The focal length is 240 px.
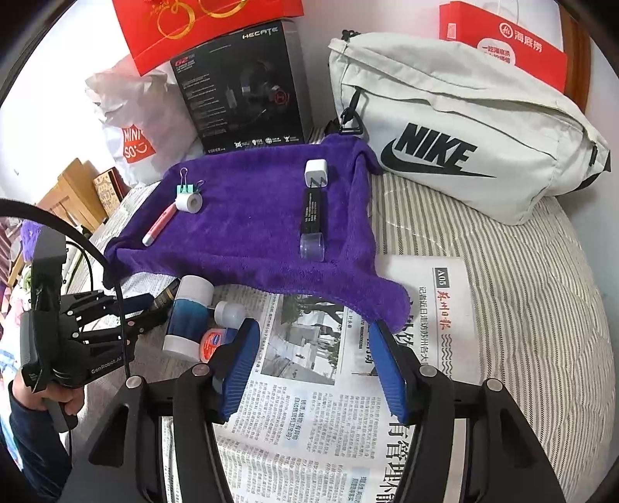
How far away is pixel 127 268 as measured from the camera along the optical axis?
0.257m

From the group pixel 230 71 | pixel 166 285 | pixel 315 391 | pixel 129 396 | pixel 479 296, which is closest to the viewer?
pixel 129 396

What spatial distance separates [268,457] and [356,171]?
0.296 m

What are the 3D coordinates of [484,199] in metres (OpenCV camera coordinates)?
(0.201, -0.076, 0.222)

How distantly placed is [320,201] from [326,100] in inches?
10.84

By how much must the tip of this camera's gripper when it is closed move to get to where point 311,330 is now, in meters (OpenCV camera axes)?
(-0.004, 0.019, 0.065)

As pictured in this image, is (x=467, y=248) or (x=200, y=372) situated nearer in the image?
(x=200, y=372)

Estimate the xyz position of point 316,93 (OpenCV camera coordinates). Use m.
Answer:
(0.003, -0.329, 0.377)

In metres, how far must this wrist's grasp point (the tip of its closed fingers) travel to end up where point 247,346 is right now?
0.046

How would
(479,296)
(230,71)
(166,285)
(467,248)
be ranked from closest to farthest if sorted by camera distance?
(479,296) → (467,248) → (166,285) → (230,71)

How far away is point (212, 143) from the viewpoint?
0.397 m

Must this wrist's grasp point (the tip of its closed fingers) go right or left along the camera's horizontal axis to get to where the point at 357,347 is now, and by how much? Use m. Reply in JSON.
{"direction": "right", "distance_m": 0.033}

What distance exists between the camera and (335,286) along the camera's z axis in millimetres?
187

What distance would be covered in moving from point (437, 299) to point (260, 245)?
7.26 inches

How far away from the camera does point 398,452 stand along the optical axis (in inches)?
4.69

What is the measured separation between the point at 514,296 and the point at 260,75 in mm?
446

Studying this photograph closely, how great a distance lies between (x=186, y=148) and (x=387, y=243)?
425 millimetres

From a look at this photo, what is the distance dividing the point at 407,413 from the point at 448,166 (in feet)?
0.845

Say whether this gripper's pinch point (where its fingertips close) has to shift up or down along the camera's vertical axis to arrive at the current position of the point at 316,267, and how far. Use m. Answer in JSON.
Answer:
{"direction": "up", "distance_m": 0.033}

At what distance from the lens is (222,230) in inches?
10.87

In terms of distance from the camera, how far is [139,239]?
0.936 ft

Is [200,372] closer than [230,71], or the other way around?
[200,372]

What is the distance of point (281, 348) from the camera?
188 millimetres

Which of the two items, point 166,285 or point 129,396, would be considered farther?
point 166,285

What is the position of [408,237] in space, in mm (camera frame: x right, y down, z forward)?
(99, -27, 237)

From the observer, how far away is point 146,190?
1.336ft

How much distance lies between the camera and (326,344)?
18.5 centimetres
